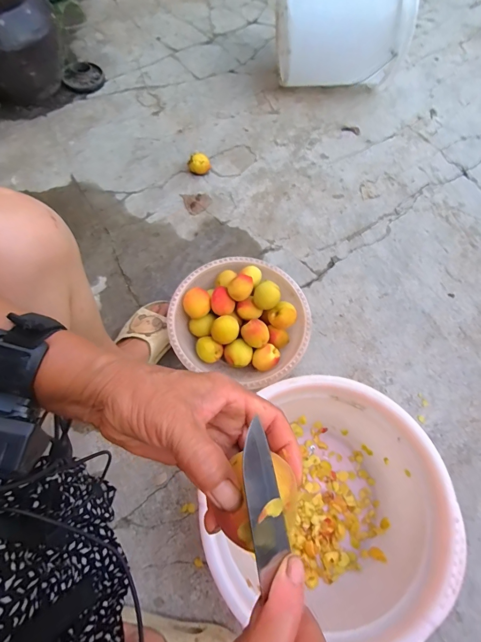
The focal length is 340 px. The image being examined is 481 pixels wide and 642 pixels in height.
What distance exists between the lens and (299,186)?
918 mm

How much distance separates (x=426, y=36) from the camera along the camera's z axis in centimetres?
120.2

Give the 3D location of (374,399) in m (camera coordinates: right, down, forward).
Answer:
(0.219, 0.128, 0.557)

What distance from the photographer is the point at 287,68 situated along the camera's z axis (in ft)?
3.12

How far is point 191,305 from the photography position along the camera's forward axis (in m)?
0.66

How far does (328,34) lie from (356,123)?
234 millimetres

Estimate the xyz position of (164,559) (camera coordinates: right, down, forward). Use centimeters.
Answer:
(-12.7, 39.9, 57.2)

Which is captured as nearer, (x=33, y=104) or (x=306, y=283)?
(x=306, y=283)

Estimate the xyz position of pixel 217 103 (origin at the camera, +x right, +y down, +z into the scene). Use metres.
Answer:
(-0.068, -0.647, 1.013)

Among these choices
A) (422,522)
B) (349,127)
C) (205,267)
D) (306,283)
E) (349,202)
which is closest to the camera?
(422,522)

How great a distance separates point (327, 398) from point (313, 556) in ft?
0.86

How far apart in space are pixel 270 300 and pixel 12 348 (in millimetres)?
484

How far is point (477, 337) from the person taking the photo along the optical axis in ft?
2.50

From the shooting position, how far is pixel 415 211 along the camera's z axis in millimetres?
898

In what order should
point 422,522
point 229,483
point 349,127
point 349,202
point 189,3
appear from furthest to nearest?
point 189,3 > point 349,127 > point 349,202 > point 422,522 > point 229,483

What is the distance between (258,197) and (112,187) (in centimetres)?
37.5

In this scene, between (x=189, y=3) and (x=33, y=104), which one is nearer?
(x=33, y=104)

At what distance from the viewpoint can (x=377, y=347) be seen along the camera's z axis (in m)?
0.74

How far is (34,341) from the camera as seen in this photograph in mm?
223

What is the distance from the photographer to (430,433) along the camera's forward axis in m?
0.68

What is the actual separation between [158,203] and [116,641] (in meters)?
0.84

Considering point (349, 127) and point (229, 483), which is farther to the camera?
point (349, 127)

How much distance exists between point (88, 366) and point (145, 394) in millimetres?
44
